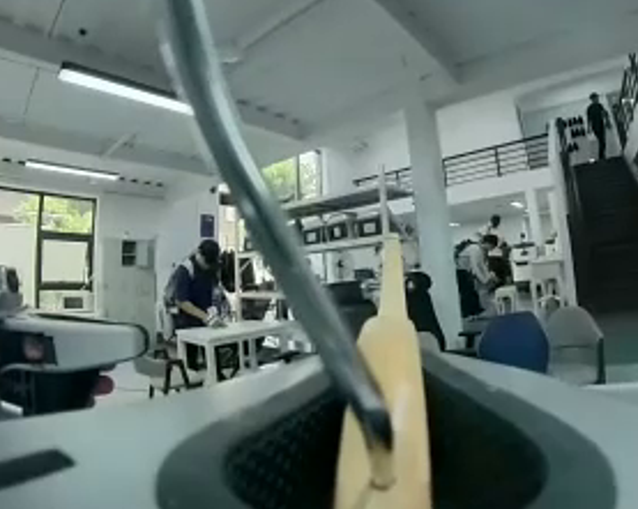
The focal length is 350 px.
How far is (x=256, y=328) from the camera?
3.130 meters

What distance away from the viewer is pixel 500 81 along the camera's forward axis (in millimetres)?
2310

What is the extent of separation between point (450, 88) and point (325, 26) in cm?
121.1

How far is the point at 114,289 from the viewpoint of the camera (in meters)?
5.281

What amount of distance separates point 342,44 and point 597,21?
201.2cm

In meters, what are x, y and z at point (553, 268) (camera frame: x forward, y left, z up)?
(3.597, -2.775, -0.265)

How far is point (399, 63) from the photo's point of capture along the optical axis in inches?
98.57

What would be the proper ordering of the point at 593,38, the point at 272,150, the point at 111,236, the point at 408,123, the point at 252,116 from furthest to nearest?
the point at 111,236
the point at 272,150
the point at 252,116
the point at 408,123
the point at 593,38

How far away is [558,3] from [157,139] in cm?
434.8

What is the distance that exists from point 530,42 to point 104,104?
3899mm

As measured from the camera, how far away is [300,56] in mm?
2446

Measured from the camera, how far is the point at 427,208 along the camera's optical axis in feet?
9.086

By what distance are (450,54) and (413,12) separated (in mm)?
642

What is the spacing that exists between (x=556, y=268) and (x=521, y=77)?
2.471 metres

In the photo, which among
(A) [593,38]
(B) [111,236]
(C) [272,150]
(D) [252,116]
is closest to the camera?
(A) [593,38]

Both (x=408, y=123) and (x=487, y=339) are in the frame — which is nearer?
(x=487, y=339)

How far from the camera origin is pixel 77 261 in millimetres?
5349

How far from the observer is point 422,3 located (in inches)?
70.10

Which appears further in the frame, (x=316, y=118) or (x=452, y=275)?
(x=316, y=118)

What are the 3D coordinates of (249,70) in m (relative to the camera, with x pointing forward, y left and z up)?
(2.631, 0.620, 1.482)

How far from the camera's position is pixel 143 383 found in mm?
3863

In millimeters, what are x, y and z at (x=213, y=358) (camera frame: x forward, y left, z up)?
(2679, 804, -787)

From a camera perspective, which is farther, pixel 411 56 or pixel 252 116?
pixel 252 116
